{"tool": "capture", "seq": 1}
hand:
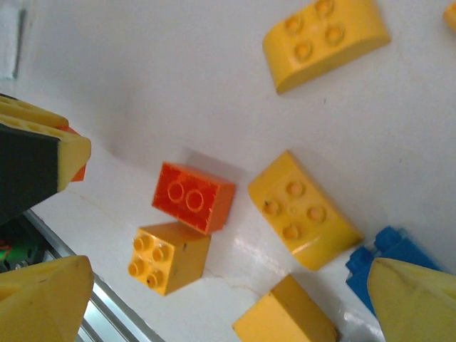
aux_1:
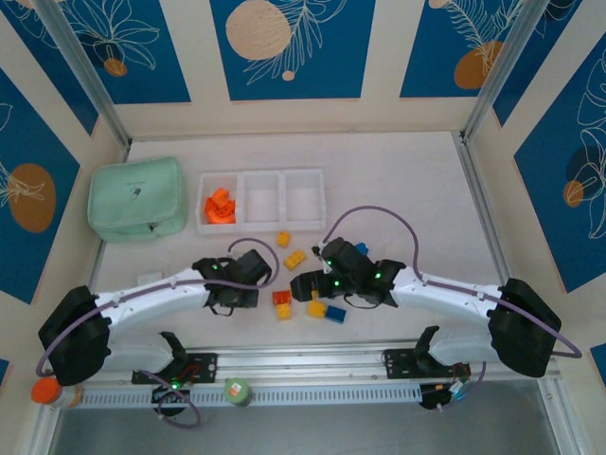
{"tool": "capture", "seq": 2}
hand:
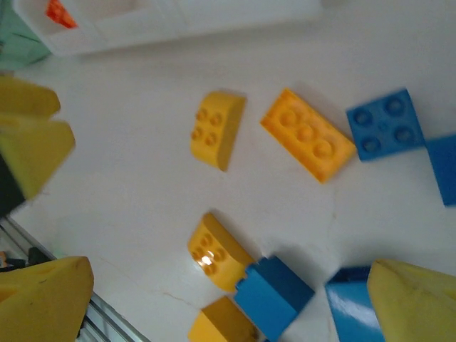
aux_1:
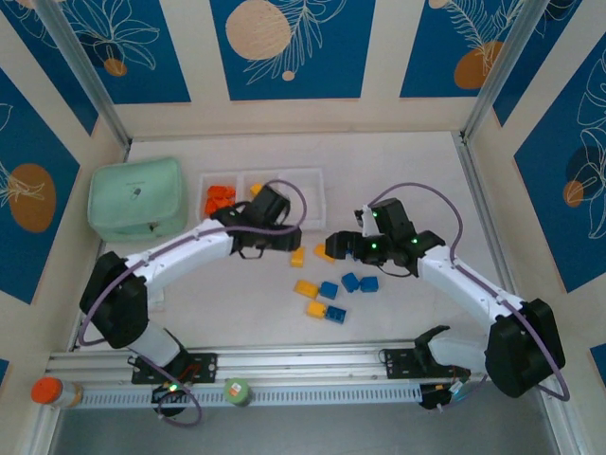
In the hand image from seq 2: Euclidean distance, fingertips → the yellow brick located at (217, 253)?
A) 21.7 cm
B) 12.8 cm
B
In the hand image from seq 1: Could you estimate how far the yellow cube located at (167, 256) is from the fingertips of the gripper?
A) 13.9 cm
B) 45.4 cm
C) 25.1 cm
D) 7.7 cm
D
